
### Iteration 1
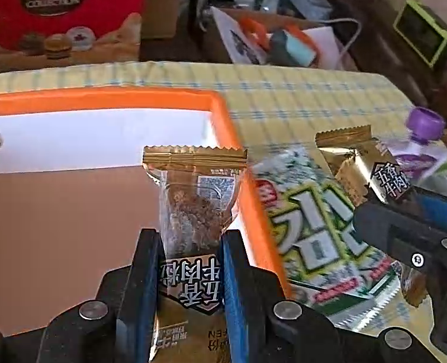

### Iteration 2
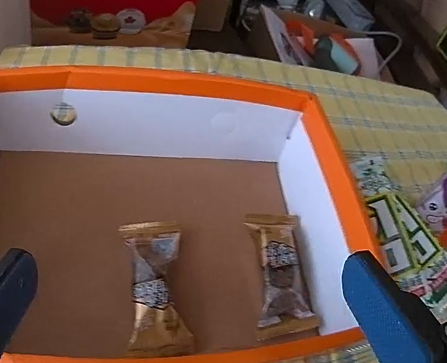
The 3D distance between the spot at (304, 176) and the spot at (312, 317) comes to 4 in.
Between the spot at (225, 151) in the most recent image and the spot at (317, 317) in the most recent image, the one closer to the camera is the spot at (317, 317) in the most recent image.
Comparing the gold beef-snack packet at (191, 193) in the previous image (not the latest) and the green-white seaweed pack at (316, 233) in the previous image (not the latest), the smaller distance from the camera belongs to the gold beef-snack packet.
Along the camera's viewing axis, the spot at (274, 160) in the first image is 12 in out.
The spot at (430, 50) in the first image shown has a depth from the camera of 24 in.
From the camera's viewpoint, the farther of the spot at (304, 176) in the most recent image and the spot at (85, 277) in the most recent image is the spot at (304, 176) in the most recent image.
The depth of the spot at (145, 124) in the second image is 10 in.
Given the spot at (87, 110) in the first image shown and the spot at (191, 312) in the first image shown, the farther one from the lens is the spot at (87, 110) in the first image shown.
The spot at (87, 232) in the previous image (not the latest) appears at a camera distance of 10 in.
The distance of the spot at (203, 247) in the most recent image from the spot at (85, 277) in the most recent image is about 3 in.
